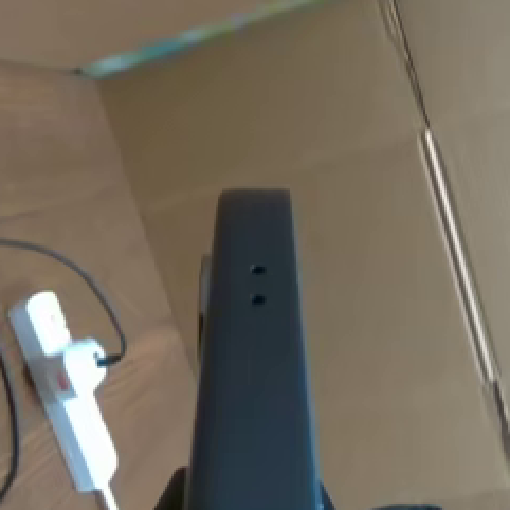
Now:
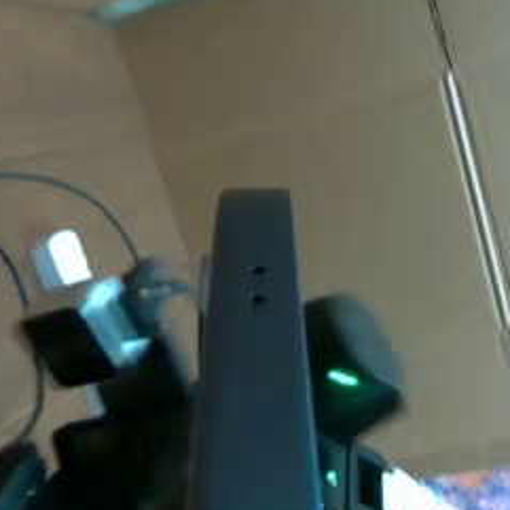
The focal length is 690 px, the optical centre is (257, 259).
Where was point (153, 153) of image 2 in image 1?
[137, 207]
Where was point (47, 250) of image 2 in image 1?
[25, 312]
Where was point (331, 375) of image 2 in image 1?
hidden
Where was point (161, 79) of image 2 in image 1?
[145, 135]
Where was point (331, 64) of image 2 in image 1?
[311, 122]
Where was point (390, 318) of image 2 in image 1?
[372, 372]
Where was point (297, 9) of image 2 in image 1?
[278, 69]
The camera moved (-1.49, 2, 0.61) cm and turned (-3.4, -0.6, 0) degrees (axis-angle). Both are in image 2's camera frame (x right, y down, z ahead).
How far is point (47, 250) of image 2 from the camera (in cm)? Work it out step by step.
In image 1: (25, 312)
Lens distortion: small
Corrected for the turn = (25, 312) rotated by (3.4, 0.6, 0) degrees = (34, 271)
Disparity in y = 271 − 250 = 21 px
Pixels from centre = 271 − 259 = 12 px
Depth = (focal length × move down − pixels from centre × move ahead) / disparity = (690 × 2 − 12 × 0.61) / 21 = (1380 − 7.32) / 21 = 1372.68 / 21 = 65.4 cm
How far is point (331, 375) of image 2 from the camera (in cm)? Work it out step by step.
In image 1: hidden, so can't triangulate
Estimated depth ≈ 34.1 cm
